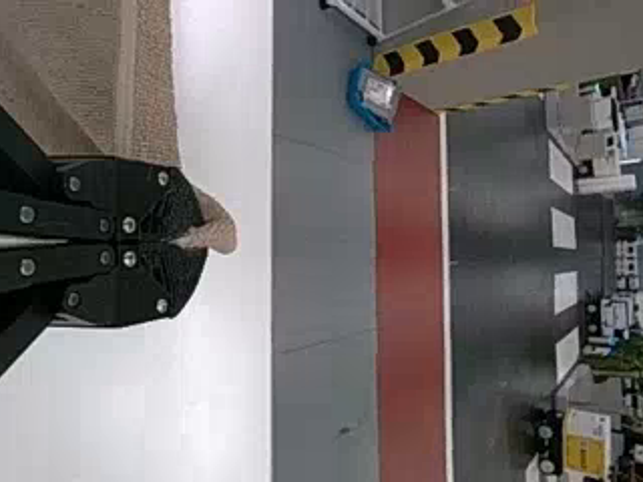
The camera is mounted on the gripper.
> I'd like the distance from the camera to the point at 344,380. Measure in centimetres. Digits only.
201.1
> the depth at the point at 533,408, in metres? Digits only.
4.599
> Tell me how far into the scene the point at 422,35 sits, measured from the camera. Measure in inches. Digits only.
80.0
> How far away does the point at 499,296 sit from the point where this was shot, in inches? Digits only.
151.3
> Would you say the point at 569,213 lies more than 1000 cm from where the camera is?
No
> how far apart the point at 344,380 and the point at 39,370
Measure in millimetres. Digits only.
1790
